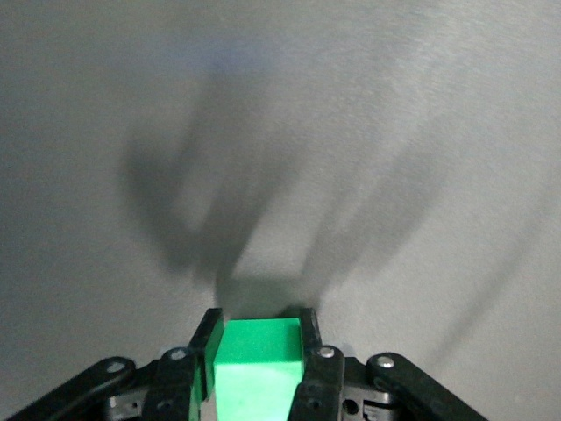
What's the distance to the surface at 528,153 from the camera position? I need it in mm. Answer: 146
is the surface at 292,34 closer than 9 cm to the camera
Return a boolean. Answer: false
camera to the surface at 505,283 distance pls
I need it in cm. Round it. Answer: 16
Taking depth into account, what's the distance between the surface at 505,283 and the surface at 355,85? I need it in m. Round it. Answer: 0.12
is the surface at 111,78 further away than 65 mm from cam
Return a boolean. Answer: true
